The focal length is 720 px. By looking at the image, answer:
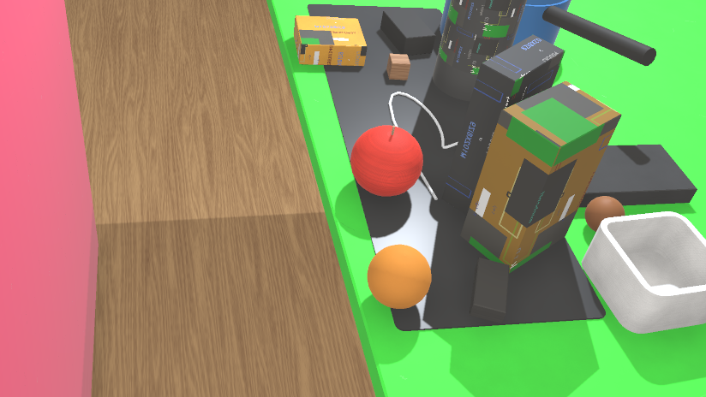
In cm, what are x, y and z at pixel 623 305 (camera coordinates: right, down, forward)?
(24.9, 9.8, 66.7)

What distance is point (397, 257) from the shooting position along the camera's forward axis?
24.31 inches

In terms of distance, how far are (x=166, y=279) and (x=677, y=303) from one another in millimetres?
1335

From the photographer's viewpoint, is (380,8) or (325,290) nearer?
(380,8)

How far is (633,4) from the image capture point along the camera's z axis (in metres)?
1.22

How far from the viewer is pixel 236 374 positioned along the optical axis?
5.186 ft

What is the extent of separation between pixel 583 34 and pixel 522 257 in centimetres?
34.8

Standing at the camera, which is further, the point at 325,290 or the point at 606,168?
the point at 325,290

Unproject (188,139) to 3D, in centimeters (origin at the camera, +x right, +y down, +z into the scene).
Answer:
(-49.3, -17.9, 216.4)

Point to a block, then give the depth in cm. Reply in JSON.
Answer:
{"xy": [398, 67], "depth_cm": 92.2}

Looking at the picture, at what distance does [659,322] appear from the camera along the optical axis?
0.66 m

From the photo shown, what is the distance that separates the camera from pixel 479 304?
0.64 m

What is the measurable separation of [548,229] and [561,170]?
0.09 meters

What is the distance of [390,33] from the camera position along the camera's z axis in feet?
3.29

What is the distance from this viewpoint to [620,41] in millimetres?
848

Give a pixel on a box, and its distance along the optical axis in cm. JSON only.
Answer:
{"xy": [537, 173], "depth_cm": 62.3}

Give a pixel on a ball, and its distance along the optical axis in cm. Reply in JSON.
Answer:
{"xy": [398, 276], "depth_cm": 61.1}

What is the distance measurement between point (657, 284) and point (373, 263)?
11.71 inches

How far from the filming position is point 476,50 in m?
0.87

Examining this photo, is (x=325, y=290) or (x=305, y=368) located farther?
(x=325, y=290)
